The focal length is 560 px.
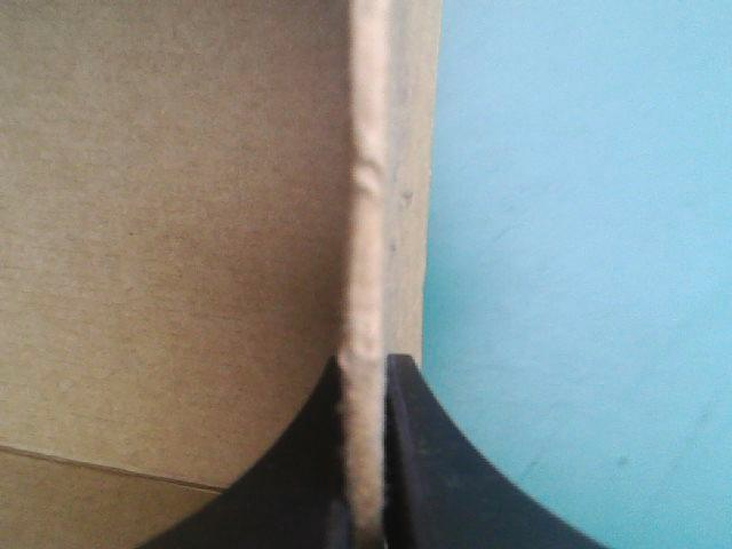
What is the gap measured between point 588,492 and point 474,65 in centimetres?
18.7

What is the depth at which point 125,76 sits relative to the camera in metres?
0.167

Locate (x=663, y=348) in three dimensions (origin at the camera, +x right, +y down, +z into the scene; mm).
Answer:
(124, 42, 237)

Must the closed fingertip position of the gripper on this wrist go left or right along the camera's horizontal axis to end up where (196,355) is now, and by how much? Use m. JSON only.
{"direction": "left", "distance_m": 0.055}

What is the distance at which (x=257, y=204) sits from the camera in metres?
0.172

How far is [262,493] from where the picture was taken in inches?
2.77

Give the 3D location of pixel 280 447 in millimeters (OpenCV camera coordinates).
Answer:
(-12, 29, 83)

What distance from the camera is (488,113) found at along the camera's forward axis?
231 millimetres

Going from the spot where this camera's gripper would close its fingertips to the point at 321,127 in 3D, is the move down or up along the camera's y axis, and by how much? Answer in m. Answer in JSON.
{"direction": "up", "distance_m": 0.068}

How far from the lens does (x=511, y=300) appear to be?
0.240 m

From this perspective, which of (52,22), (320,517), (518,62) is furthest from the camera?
(518,62)

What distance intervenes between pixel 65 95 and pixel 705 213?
0.236 m

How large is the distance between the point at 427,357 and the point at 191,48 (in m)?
0.153

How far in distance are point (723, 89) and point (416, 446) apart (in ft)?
0.701

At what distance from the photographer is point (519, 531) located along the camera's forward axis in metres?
0.063

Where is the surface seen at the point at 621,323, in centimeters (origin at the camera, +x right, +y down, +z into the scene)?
(10.7, 3.1, 23.7)

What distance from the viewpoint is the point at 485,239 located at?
0.779ft

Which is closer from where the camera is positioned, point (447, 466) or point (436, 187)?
point (447, 466)

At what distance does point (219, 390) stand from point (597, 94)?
0.182 meters

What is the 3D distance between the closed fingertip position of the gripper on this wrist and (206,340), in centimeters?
7.7

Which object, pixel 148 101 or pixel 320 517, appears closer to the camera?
pixel 320 517

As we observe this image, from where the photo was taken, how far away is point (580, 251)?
0.773 feet

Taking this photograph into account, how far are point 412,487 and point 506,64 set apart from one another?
19.4 centimetres

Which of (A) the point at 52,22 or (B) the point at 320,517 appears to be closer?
(B) the point at 320,517

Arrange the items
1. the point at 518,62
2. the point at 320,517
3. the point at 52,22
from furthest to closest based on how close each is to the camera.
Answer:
the point at 518,62
the point at 52,22
the point at 320,517

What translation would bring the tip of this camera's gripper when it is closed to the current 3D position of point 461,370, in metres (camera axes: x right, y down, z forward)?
(0.040, 0.021, 0.122)

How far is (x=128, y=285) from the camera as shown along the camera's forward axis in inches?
6.97
